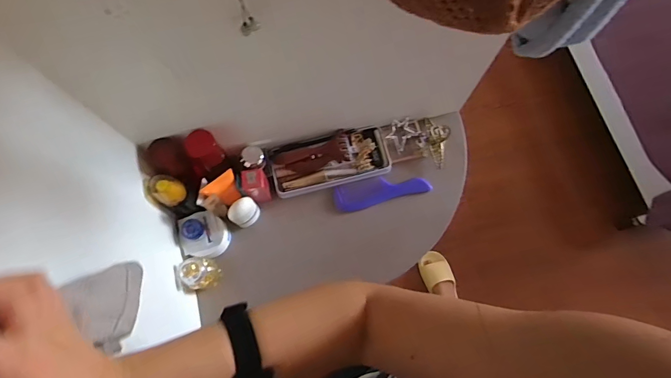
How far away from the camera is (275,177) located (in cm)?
72.8

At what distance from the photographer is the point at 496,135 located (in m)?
1.90

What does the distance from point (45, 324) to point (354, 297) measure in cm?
23.5

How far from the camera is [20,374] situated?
23.8cm

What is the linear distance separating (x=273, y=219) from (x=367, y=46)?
37.8cm

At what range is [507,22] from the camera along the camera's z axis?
22.1 centimetres

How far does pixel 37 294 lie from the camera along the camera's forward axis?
258 millimetres

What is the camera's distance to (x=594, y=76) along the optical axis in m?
1.43

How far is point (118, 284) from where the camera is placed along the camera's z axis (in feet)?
1.18

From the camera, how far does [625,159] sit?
1400mm

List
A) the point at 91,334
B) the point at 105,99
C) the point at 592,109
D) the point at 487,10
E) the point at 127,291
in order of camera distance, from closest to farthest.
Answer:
1. the point at 487,10
2. the point at 91,334
3. the point at 127,291
4. the point at 105,99
5. the point at 592,109

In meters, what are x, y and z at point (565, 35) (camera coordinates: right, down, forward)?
(0.210, -0.140, 0.346)

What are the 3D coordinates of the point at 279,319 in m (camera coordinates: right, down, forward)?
(-0.051, 0.118, 0.350)

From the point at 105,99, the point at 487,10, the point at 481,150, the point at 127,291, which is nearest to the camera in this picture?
the point at 487,10

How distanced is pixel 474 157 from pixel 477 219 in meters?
0.37

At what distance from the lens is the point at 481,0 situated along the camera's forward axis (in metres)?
0.21

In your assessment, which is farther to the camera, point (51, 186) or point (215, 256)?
point (215, 256)

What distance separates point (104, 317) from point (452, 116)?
672 millimetres

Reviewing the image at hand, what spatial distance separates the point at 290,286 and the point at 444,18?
0.62m

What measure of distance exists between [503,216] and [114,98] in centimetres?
193.9

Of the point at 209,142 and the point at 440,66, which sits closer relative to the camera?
the point at 209,142

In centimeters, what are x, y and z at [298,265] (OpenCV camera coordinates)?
(-7.3, 14.9, 75.1)

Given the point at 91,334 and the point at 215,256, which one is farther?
the point at 215,256
